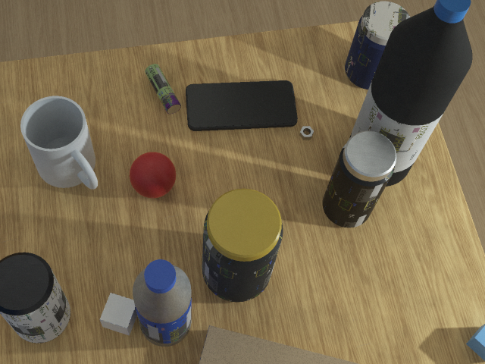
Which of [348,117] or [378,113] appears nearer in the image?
[378,113]

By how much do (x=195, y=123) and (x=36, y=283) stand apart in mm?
320

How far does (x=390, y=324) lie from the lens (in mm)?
858

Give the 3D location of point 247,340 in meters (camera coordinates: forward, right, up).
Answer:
(0.817, 0.006, -0.177)

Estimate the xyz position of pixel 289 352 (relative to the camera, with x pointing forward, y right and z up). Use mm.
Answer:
(814, 53, -190)

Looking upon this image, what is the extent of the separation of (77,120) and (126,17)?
1200 millimetres

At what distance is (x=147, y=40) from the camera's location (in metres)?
1.990

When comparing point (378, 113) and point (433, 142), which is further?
point (433, 142)

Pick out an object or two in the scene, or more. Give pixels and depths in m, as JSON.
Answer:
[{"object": "ball", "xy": [152, 174], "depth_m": 0.865}]

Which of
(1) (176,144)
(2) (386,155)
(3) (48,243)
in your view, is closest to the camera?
(2) (386,155)

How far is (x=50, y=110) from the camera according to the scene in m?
0.875

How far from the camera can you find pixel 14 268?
0.734 metres

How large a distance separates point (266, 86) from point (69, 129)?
0.874 feet

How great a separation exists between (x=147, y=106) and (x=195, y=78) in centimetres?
7.8

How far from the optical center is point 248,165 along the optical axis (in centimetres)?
93.9

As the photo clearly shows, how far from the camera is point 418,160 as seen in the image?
958 mm

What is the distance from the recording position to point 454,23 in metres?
0.687

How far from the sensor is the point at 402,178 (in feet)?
3.081
